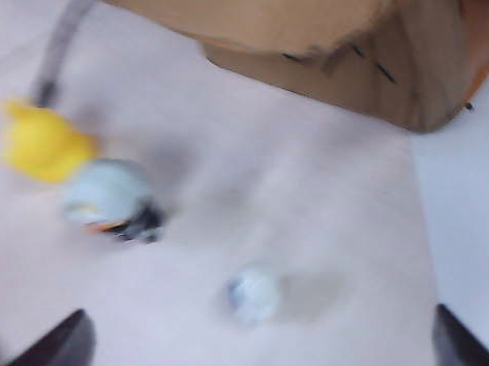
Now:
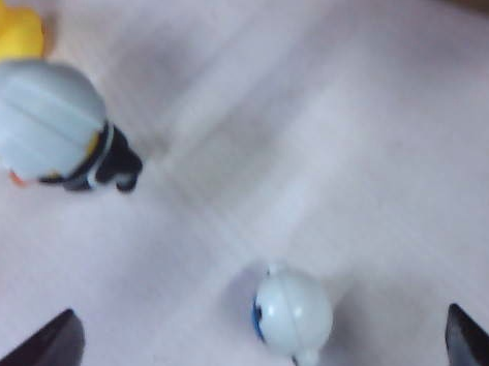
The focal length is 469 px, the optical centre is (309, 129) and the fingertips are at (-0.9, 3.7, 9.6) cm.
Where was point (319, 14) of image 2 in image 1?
[272, 123]
